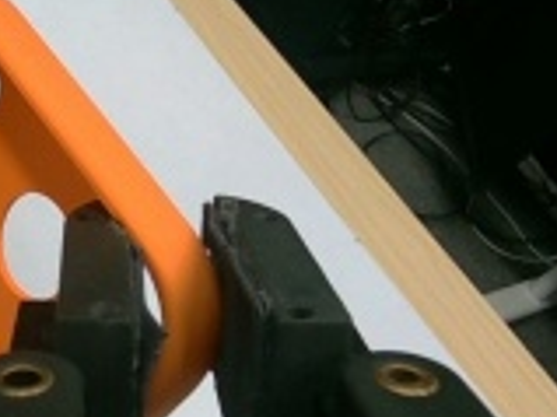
Prompt: the depth at the spot at 390,338 in centimeters?
Response: Approx. 40.7 centimetres.

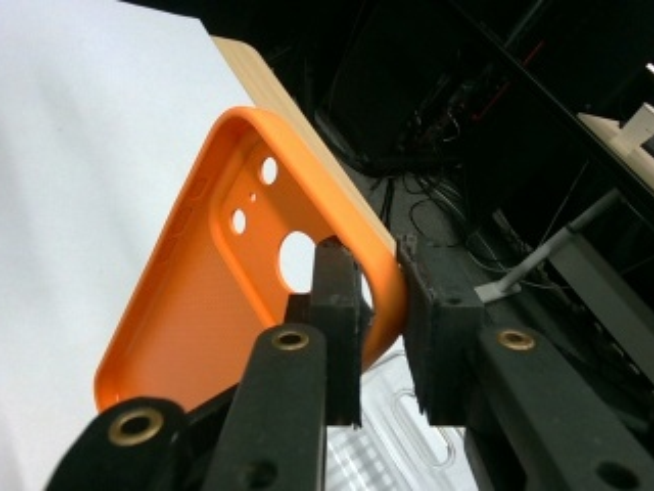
Prompt: the depth at the spot at 514,156 in centimeters?
Response: Approx. 170.2 centimetres.

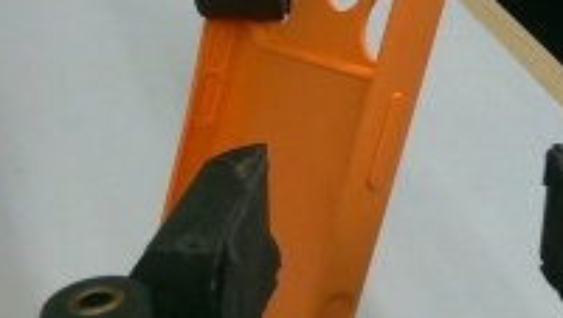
Prompt: the depth at the spot at 254,113 in centimeters?
Response: Approx. 16.3 centimetres.

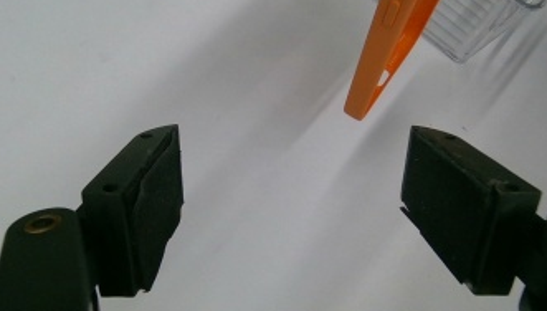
Prompt: the depth at the spot at 129,172 in centimeters?
Response: Approx. 7.4 centimetres.

